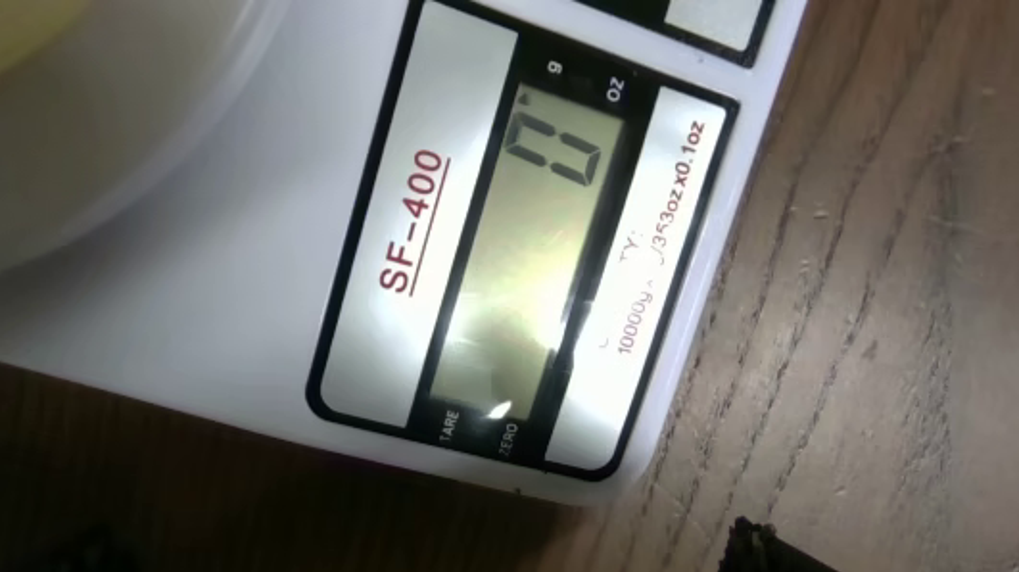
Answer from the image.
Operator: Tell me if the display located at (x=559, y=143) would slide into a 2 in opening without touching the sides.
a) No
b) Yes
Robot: b
